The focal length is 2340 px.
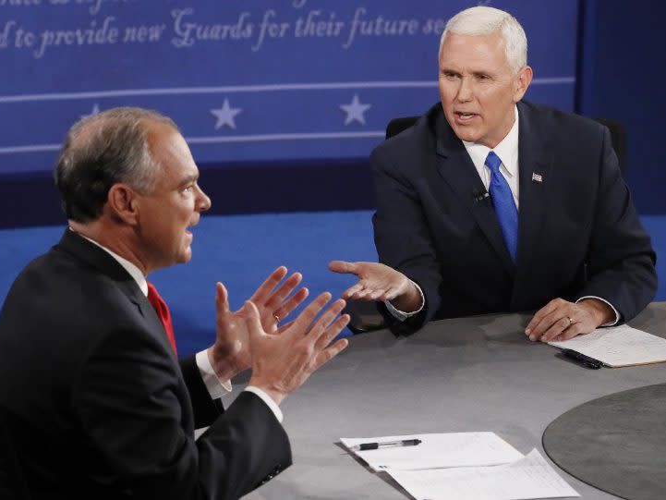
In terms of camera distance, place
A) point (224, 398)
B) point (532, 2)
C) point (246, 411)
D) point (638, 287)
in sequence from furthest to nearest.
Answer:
point (532, 2) → point (638, 287) → point (224, 398) → point (246, 411)

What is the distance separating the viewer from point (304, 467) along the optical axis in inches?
166

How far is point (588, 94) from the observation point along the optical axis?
13635 millimetres

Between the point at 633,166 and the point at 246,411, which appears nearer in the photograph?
the point at 246,411

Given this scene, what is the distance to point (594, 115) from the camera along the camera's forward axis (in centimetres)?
1361

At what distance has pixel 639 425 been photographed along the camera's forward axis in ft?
14.7

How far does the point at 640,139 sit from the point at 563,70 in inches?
27.4

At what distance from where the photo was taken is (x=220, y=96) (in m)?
13.2

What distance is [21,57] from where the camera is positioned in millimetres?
12856

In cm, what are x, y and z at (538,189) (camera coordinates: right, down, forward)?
(56, -17, 642)

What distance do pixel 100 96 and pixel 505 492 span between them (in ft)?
30.6

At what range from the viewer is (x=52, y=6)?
502 inches

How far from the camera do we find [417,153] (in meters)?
6.52

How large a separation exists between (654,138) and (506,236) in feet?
25.0

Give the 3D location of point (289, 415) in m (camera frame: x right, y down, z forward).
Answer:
(-0.09, 0.33, 4.71)

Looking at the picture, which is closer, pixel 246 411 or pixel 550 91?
pixel 246 411

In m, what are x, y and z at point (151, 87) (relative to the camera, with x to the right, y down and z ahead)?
(-1.02, -0.91, 13.12)

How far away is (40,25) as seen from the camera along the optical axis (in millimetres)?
12833

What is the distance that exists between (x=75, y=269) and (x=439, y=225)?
2762 millimetres

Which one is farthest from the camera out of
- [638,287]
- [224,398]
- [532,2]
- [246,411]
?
[532,2]

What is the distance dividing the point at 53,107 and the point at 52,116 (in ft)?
0.18

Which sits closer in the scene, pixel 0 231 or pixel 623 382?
pixel 623 382

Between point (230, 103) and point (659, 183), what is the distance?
8.79 feet
